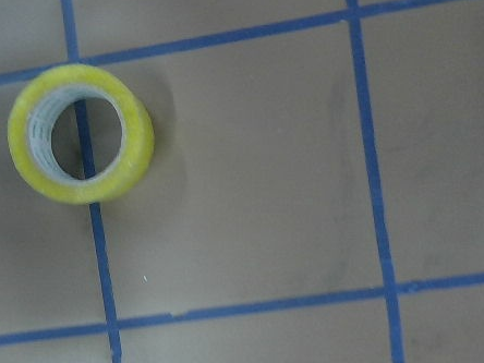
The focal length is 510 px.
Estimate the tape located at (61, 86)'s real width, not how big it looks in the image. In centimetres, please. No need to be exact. I'd estimate 11 cm.
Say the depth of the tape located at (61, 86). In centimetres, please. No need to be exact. About 40 cm from the camera.
